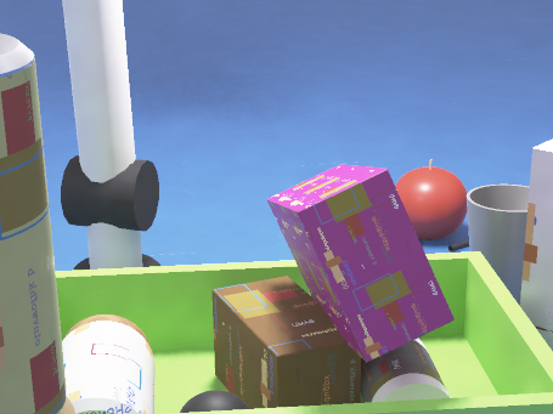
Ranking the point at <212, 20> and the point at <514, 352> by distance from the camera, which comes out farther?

The point at <212, 20>

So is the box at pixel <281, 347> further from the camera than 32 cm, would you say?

Yes

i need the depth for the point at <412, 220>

Approx. 114.8 cm

